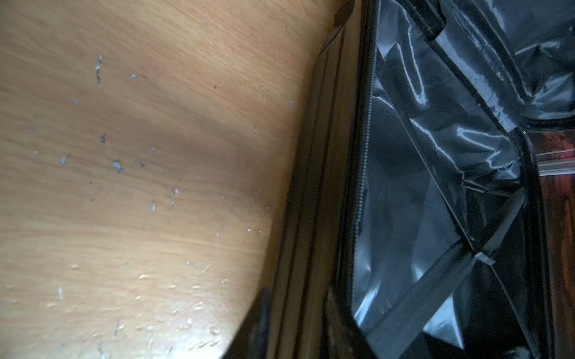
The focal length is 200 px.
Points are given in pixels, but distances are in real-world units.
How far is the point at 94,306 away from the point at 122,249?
0.108ft

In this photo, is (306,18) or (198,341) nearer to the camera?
(198,341)

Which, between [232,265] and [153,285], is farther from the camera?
[232,265]

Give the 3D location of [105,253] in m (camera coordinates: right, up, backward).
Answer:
(-0.118, -0.044, -0.129)

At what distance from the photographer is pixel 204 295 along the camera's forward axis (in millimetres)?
156

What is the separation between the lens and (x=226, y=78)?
18.0 cm

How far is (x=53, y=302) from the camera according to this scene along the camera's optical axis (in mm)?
116

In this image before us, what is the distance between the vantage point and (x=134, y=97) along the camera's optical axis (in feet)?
0.471

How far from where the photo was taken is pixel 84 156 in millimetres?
127

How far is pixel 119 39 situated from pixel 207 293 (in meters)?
0.186

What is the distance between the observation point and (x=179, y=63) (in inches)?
6.33

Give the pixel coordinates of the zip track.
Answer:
(364, 155)

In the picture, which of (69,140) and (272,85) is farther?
(272,85)

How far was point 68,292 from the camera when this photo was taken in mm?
119

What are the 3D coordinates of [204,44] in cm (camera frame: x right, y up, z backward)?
(-7.4, 10.9, -17.2)

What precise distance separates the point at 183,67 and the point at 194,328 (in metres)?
0.191

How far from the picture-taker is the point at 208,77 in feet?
0.563

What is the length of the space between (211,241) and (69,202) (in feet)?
0.290
